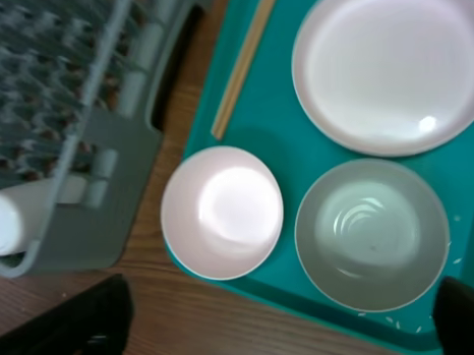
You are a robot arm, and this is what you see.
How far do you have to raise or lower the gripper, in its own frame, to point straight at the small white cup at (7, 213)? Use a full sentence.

In the gripper frame, the vertical correction needed to align with the small white cup at (7, 213) is 3.1in down.

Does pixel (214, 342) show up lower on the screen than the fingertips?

Yes.

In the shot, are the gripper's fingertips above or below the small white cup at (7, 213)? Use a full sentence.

The gripper's fingertips appear below the small white cup at (7, 213) in the shot.

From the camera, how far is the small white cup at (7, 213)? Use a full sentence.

From where the picture was taken, the small white cup at (7, 213) is about 11.2in away.

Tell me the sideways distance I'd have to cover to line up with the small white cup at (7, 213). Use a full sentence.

Compared with the fingertips, the small white cup at (7, 213) sits off to the side by 9.4in to the left.

